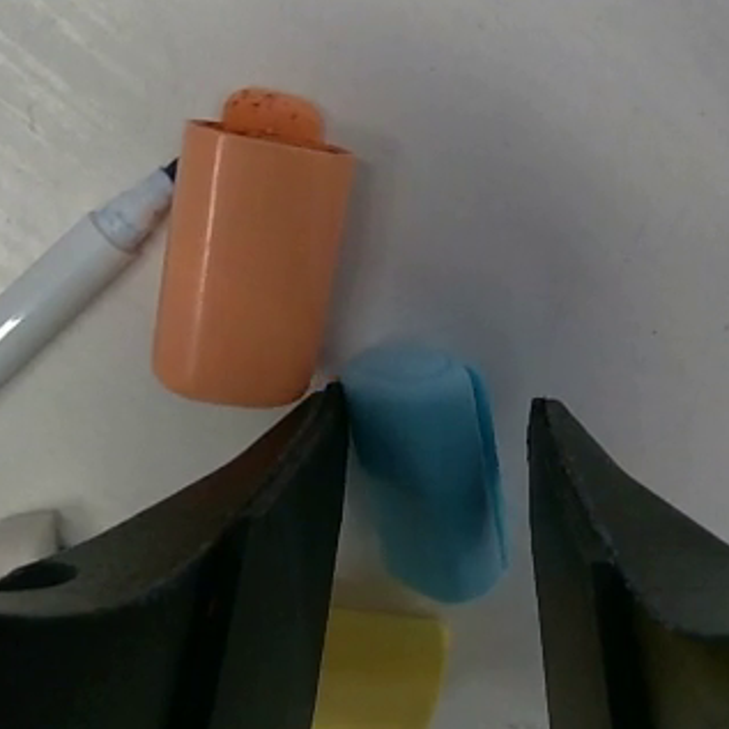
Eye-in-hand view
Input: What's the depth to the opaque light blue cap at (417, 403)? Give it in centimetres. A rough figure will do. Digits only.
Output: 13
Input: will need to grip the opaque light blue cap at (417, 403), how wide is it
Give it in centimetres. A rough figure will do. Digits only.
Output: 2
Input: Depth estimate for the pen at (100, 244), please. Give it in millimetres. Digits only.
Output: 133
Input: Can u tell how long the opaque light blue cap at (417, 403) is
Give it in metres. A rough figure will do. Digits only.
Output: 0.04
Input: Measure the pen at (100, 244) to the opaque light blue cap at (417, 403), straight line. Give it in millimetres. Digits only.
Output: 53
